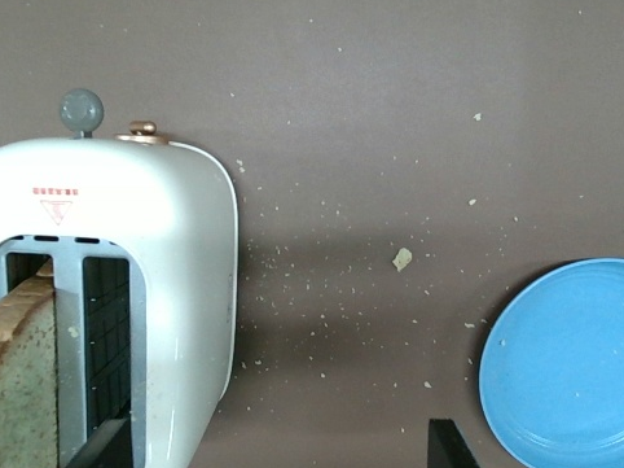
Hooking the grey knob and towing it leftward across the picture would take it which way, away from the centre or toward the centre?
Away from the centre.

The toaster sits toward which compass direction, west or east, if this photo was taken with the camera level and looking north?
West.

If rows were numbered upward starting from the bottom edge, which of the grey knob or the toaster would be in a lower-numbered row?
The toaster.

